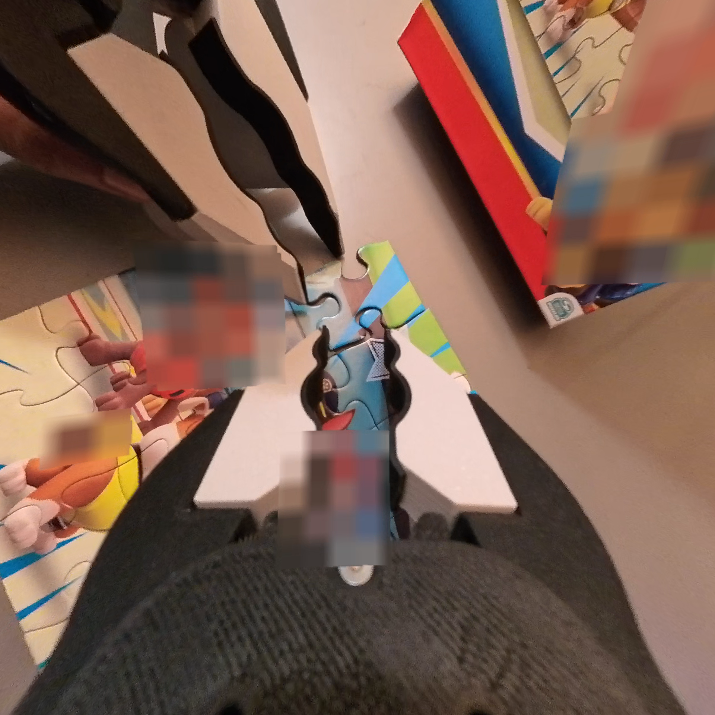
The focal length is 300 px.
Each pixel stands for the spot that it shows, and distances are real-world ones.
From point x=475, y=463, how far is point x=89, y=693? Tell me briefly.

Around 2.9 inches, point to point.

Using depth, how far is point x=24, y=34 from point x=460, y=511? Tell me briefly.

I get 5.5 inches.

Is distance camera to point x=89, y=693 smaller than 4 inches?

yes

